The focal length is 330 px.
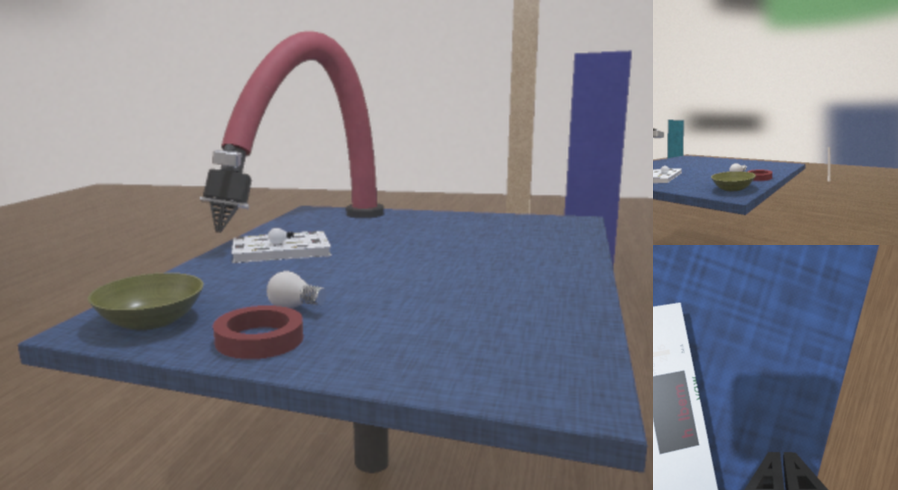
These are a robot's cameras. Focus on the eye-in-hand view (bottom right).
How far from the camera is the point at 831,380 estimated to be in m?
0.178

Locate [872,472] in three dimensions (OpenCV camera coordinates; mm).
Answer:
(257, 280, 895)

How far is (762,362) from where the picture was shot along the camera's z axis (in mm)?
170

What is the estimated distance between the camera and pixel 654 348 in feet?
0.464

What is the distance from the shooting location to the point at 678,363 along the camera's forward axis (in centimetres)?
14.3

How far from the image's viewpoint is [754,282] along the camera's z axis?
173 mm

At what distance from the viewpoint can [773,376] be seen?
17.1cm

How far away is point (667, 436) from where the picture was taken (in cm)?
13.9

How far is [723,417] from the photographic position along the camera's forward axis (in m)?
0.163

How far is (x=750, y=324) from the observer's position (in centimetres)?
17.0
